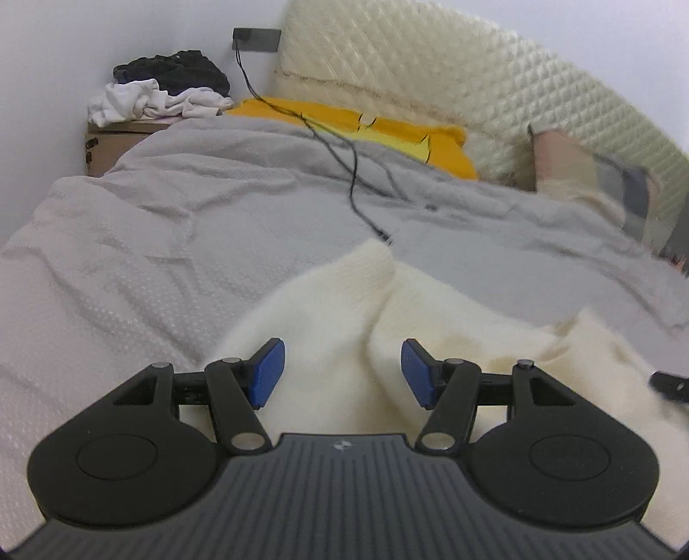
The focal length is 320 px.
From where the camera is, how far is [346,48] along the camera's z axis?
84.0cm

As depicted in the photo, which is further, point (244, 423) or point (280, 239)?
point (280, 239)

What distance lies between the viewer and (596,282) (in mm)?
469

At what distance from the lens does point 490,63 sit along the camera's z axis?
2.653ft

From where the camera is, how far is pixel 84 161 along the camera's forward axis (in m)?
0.722

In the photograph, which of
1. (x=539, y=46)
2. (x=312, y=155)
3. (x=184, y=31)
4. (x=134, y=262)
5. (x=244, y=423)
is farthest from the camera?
(x=184, y=31)

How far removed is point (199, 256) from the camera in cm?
29.4

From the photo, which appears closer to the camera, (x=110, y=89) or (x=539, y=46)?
(x=110, y=89)

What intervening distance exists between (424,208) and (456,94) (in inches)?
23.44

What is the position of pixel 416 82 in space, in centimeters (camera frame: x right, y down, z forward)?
(22.5, -58.2, 87.3)

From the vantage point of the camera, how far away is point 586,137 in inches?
33.08

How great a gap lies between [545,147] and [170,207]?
99.2 cm

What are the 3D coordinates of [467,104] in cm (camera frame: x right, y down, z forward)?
(39.4, -52.7, 88.7)

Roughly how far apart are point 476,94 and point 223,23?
942 millimetres

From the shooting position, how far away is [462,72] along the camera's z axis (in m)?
0.838

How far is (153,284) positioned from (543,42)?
1.294 metres

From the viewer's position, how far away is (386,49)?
831 millimetres

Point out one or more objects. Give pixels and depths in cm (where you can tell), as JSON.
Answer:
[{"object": "quilted cream headboard", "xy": [473, 77], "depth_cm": 84.1}, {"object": "cardboard box", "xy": [107, 142], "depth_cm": 68.6}, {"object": "cream knit garment", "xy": [344, 327]}, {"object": "yellow cloth", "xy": [387, 133]}, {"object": "black cable", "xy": [353, 172]}, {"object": "dark wall plate", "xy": [256, 40], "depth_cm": 91.9}]
